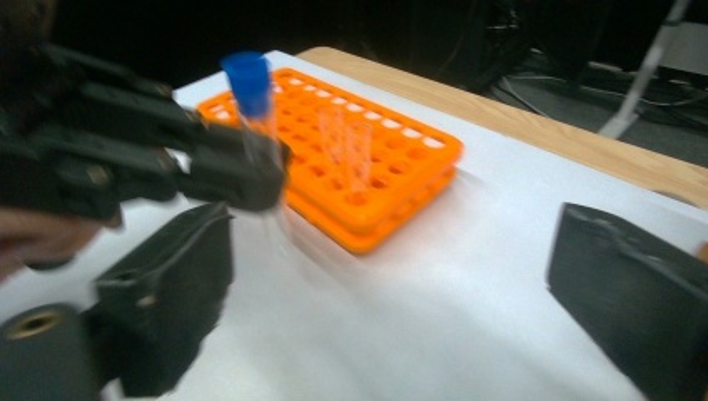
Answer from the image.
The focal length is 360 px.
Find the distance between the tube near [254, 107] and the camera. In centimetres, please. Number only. 13.3
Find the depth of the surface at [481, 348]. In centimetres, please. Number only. 21.7
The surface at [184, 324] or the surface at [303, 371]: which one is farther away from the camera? surface at [303, 371]
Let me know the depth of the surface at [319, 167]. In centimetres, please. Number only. 28.0
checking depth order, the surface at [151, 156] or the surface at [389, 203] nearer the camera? surface at [151, 156]
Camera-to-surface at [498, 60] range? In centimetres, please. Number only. 171.1
